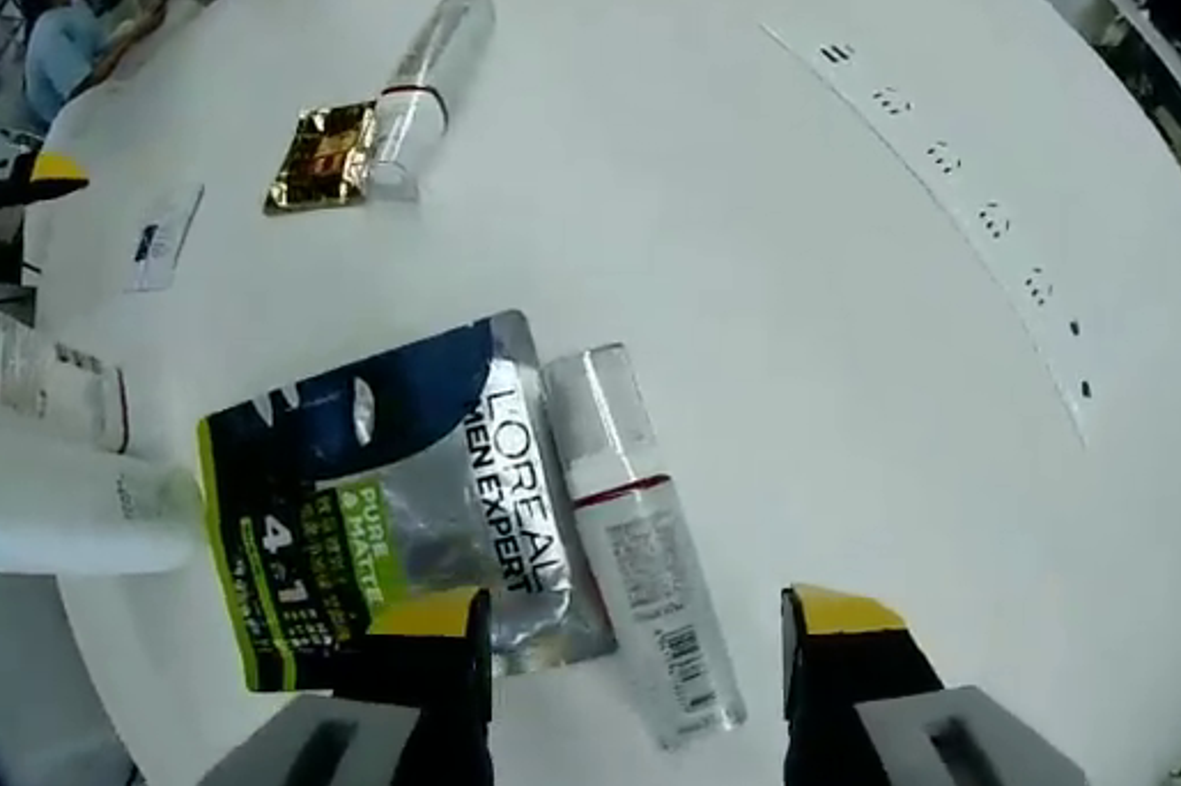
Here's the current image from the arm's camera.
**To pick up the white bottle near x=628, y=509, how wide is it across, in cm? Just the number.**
3

